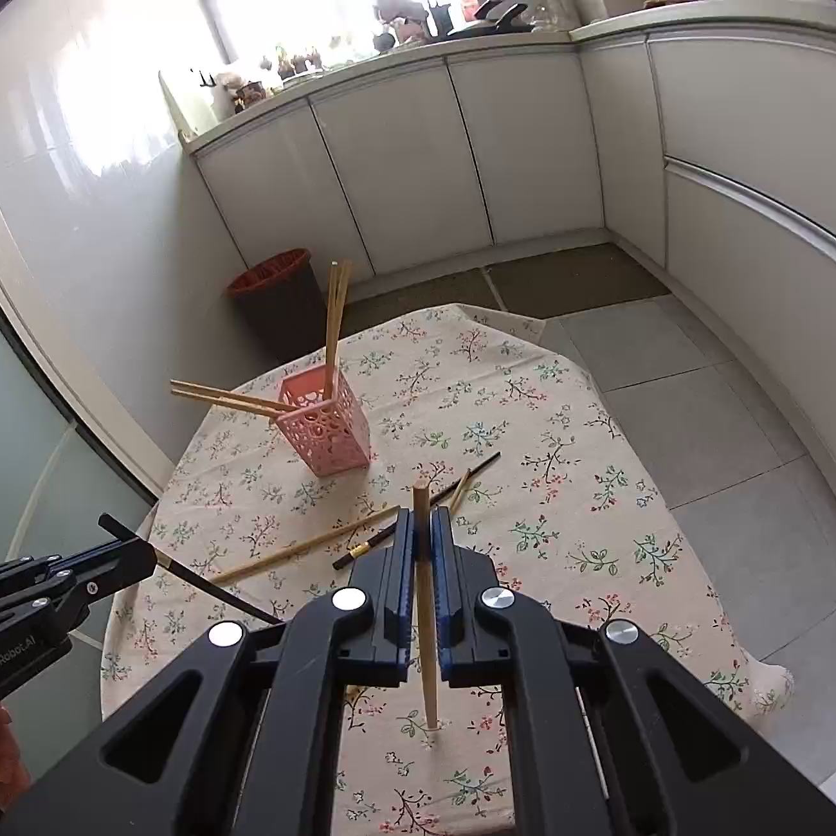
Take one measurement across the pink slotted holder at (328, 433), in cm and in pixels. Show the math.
Real size ≈ 12.1 cm
Edge pixels: (300, 372), (342, 470)
Apparent size = √((342 − 300)² + (470 − 372)²) = 107 px
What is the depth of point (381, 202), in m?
1.069
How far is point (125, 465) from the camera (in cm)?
46.5
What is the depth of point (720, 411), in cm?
63.5
